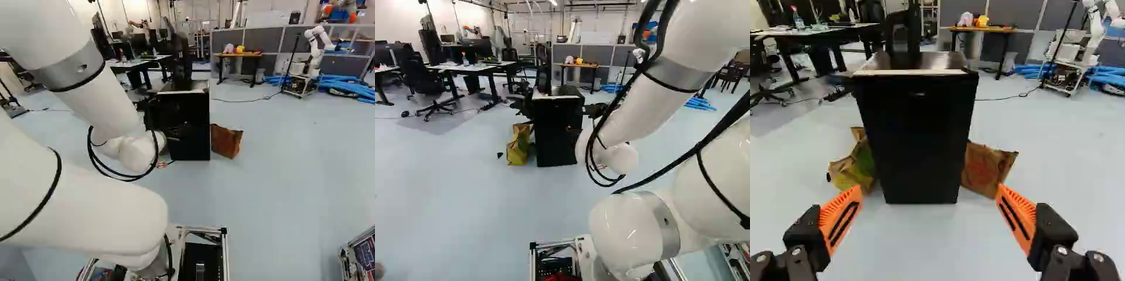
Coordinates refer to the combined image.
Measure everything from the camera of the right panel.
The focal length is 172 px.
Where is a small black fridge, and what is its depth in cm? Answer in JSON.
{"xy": [917, 140], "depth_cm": 77.6}
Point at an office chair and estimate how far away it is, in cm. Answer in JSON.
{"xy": [904, 14], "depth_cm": 96.3}
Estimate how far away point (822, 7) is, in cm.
197.5
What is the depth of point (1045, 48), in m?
2.794
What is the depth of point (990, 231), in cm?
97.6
